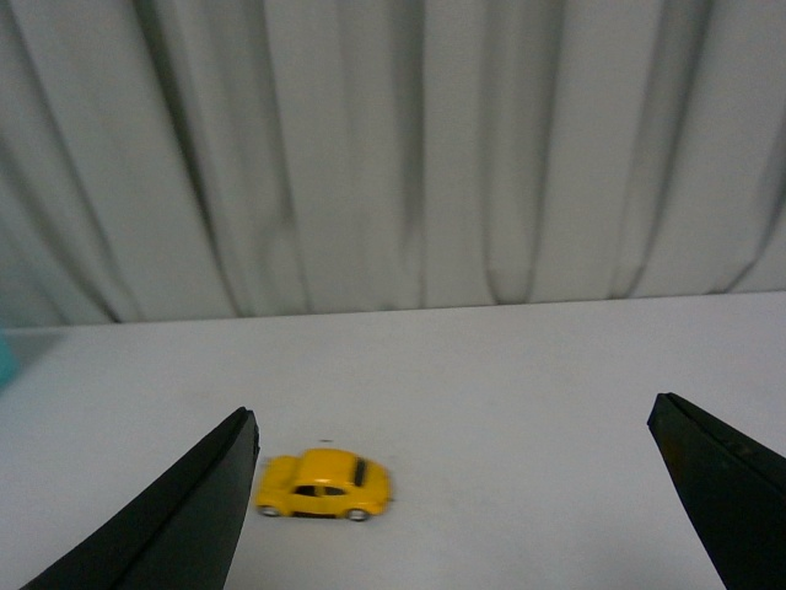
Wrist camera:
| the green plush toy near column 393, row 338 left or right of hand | green plush toy not visible |
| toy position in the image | column 322, row 486 |
